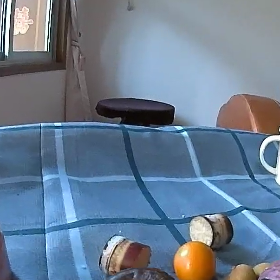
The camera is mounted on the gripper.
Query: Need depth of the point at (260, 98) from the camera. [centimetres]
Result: 154.6
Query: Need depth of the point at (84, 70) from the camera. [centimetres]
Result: 251.1
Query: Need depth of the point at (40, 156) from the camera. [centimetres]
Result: 39.1
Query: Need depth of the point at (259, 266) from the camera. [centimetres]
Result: 21.1
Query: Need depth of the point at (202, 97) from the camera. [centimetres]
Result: 256.5
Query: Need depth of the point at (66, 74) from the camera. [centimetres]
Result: 244.3
